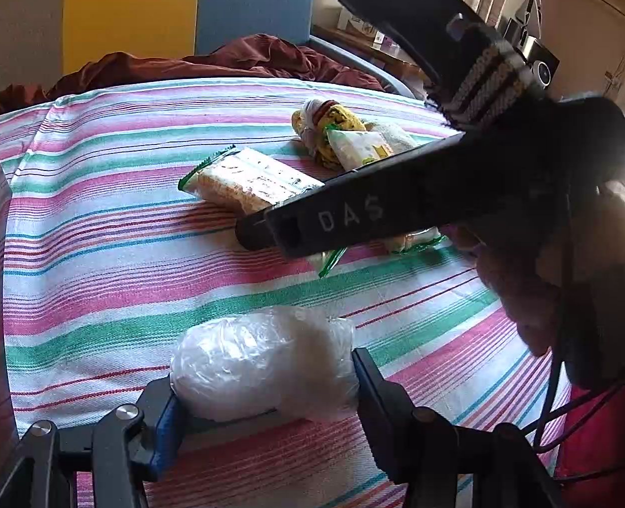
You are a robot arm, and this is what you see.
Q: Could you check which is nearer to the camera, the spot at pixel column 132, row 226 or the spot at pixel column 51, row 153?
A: the spot at pixel column 132, row 226
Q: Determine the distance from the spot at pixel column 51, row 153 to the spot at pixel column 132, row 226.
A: 146 mm
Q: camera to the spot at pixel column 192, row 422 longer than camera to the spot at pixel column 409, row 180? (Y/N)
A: Y
